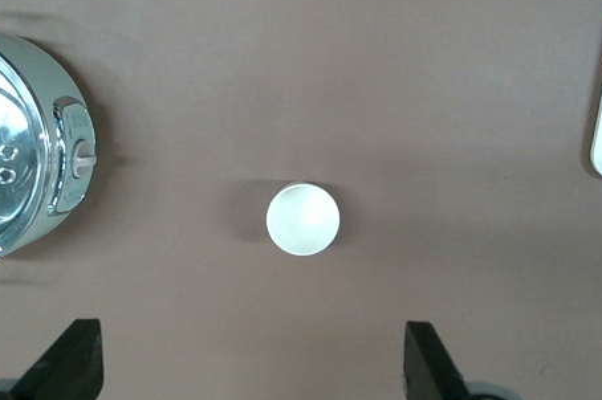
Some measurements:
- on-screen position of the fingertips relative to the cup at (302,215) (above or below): below
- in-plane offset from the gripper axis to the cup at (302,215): right 2.9 cm / down 3.6 cm
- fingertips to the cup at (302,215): 38.8 cm
